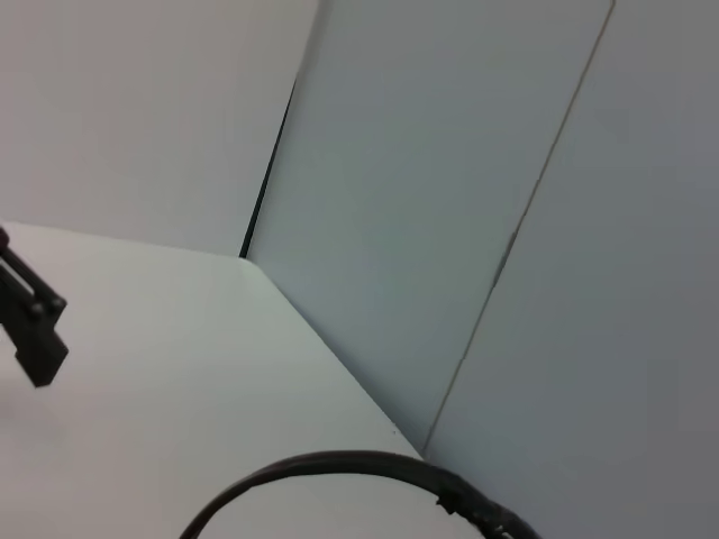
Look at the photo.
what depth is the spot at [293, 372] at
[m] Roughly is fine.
Around 0.63m

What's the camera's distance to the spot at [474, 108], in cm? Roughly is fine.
Around 57cm

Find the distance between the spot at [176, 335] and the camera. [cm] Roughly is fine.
Around 62cm

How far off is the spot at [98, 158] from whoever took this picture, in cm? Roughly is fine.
Around 73cm

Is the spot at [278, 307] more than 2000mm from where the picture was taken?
No

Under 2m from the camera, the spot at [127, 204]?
Yes

